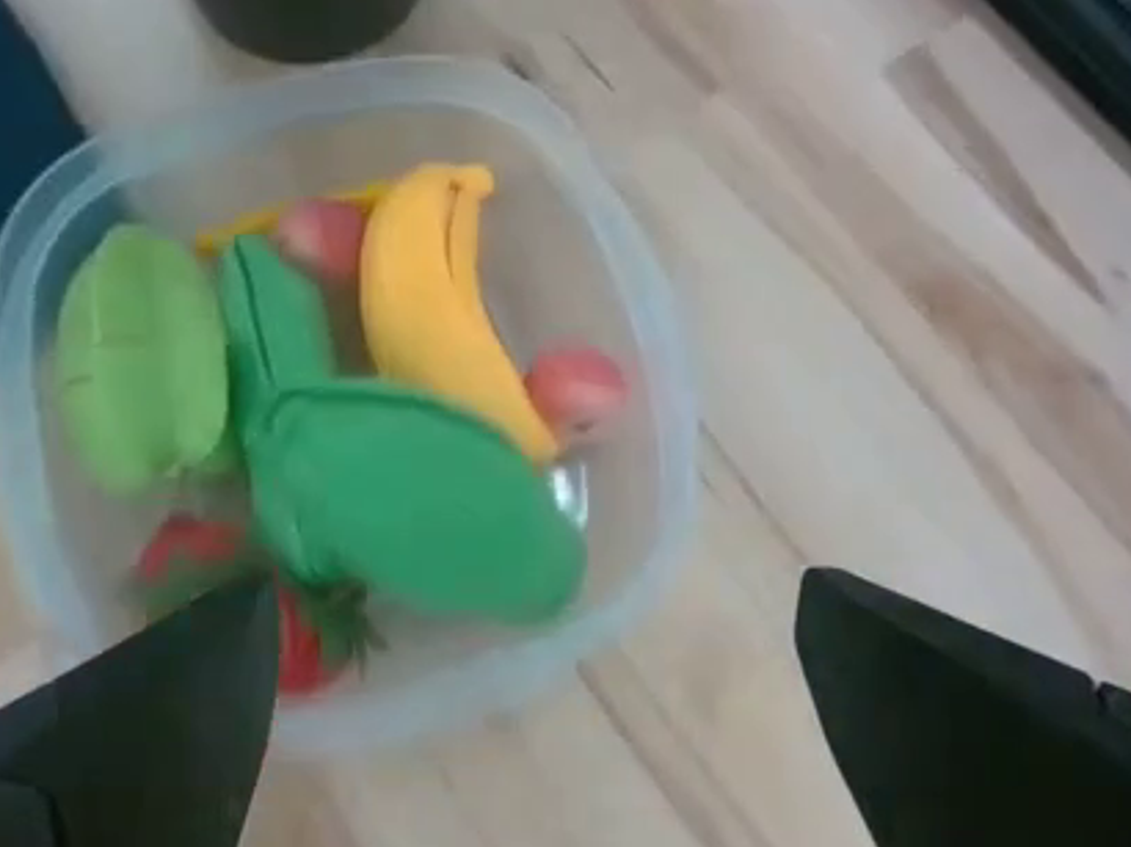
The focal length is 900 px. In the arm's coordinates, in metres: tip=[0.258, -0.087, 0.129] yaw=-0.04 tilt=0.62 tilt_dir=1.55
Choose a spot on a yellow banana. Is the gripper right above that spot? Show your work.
Yellow banana: pixel (442, 263)
Going straight down, the gripper lands at: (509, 642)
Error right in the image ~ -0.017 m
Error up in the image ~ 0.101 m
Image right, in the arm's axes = (cos(yaw), sin(yaw)) = (cos(-0.04), sin(-0.04)) = (0.999, -0.040)
Image up, in the arm's axes = (-sin(yaw), cos(yaw)) = (0.040, 0.999)
Move = error right * image right + error up * image up = -0.017 * (0.999, -0.040) + 0.101 * (0.040, 0.999) = (-0.013, 0.102) m
Goal = tip + move = (0.258, -0.087) + (-0.013, 0.102) = (0.245, 0.015) m
Distance to move = sqrt((-0.013)**2 + 0.102**2) = 0.103 m
Lined up (within 0.02 m)? 0.103 >= 0.02, so no
